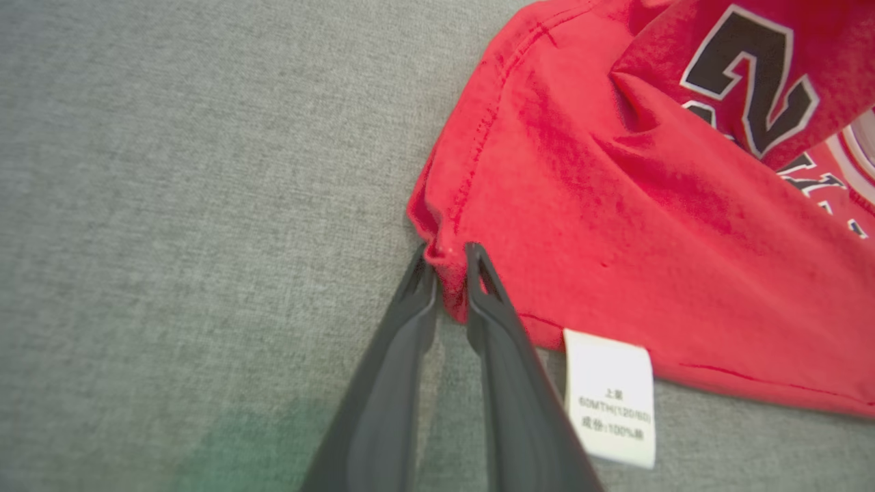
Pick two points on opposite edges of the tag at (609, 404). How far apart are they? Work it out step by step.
Actual size: about 3.3 cm
Edge pixels: (608, 339), (611, 460)
Apparent size = sqrt((611 - 608)^2 + (460 - 339)^2) = 121 px
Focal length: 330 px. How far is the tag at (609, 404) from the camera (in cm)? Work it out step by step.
Distance = focal length * actual size / apparent size = 330 * 3.3 / 121 = 9.0 cm
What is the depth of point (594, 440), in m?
0.08
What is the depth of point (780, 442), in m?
0.11
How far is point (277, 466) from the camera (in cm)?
7.4
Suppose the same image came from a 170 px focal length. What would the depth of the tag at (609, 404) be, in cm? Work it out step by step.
Distance = focal length * actual size / apparent size = 170 * 3.3 / 121 = 4.6 cm
